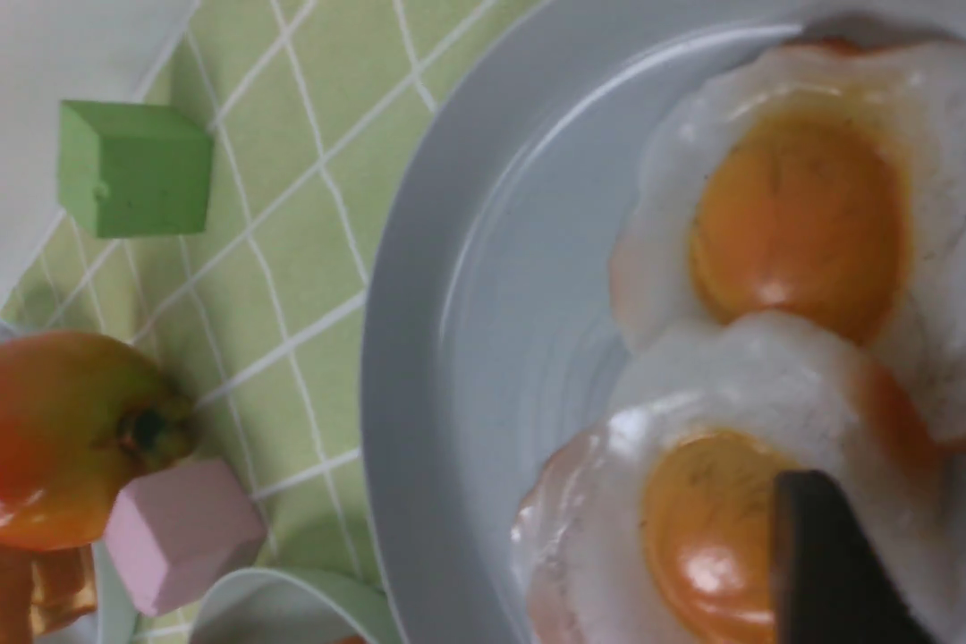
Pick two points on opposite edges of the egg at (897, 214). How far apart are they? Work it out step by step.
Actual size ≈ 4.4 cm
Opposite edges: (859, 343), (949, 41)
Apparent size = √((949 − 859)² + (343 − 41)²) = 315 px
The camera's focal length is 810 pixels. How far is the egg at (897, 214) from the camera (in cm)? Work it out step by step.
Distance = focal length × actual size ÷ apparent size = 810 × 4.4 ÷ 315 = 11.3 cm
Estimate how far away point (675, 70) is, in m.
0.145
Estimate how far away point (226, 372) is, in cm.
28.8
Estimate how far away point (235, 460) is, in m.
0.293
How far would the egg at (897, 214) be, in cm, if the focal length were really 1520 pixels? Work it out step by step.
Distance = focal length × actual size ÷ apparent size = 1520 × 4.4 ÷ 315 = 21.2 cm
